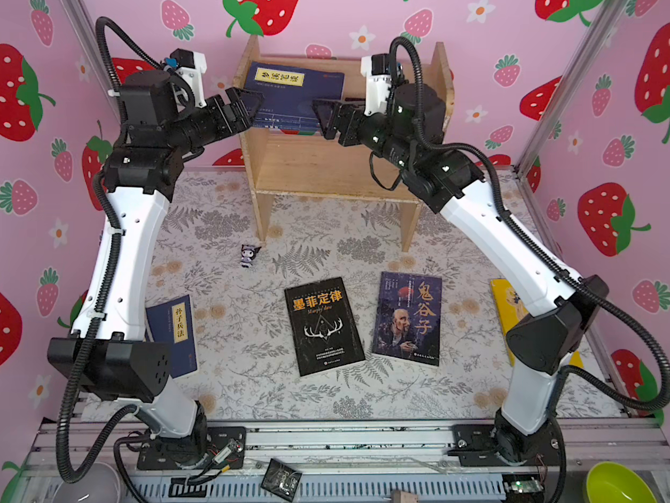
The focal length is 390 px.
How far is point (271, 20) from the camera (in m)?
0.934
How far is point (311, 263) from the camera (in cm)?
102.7
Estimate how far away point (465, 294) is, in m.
0.966
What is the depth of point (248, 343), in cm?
89.0
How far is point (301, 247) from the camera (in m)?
1.057
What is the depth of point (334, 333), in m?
0.889
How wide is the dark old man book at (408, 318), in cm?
15.2
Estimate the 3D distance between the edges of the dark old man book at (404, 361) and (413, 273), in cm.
20.8
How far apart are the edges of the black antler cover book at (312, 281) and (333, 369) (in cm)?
20.8
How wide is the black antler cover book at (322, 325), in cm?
15.2
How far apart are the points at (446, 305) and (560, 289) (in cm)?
50.2
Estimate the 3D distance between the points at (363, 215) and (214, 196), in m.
0.450
